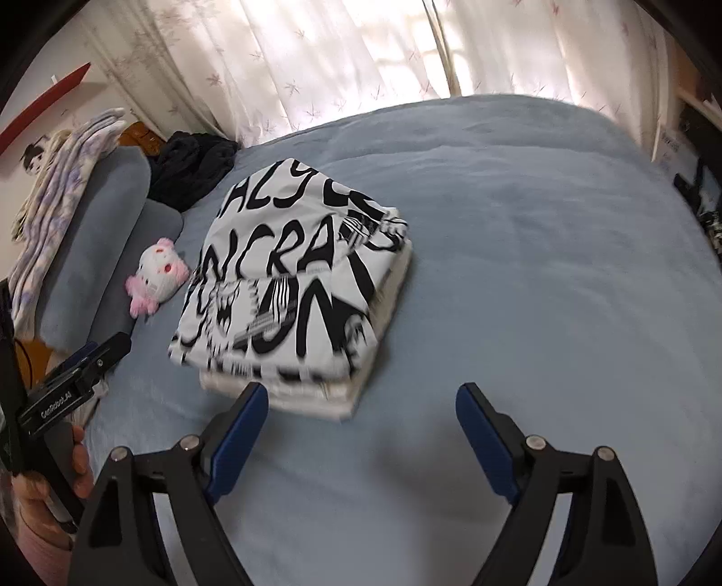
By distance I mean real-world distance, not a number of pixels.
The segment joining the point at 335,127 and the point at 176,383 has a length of 94.8cm.
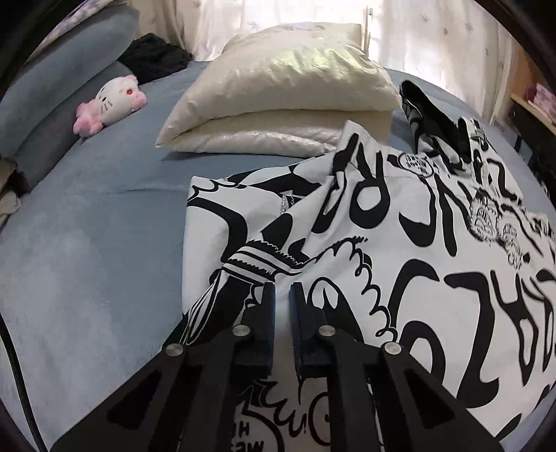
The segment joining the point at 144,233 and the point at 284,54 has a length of 23.6cm.
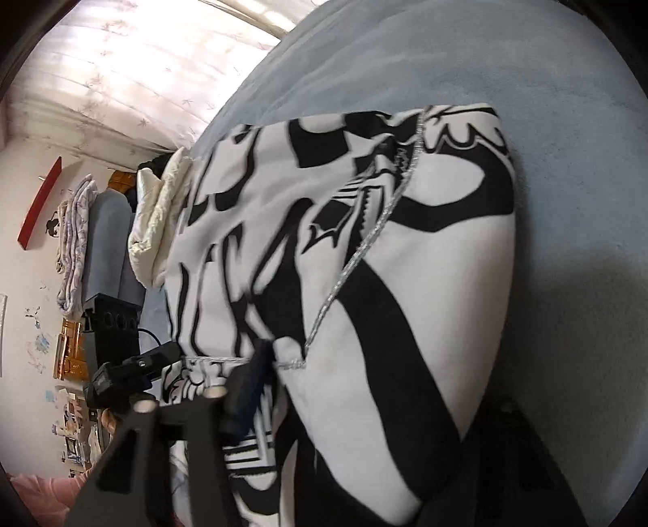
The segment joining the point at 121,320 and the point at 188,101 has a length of 139.9cm.
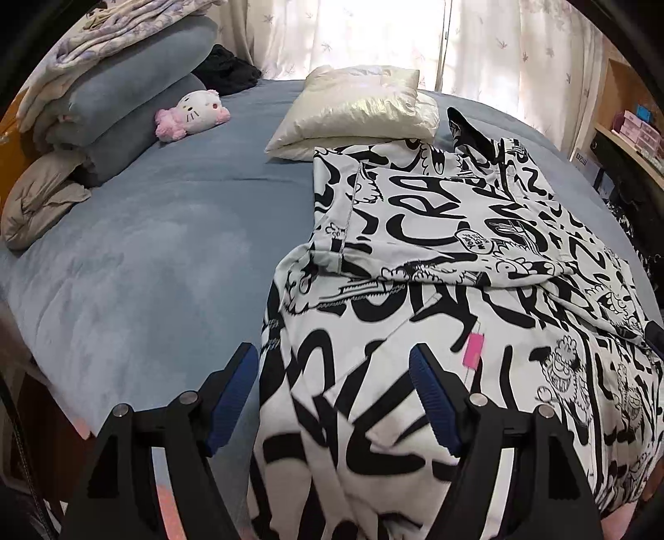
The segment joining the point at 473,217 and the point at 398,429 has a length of 28.7cm.
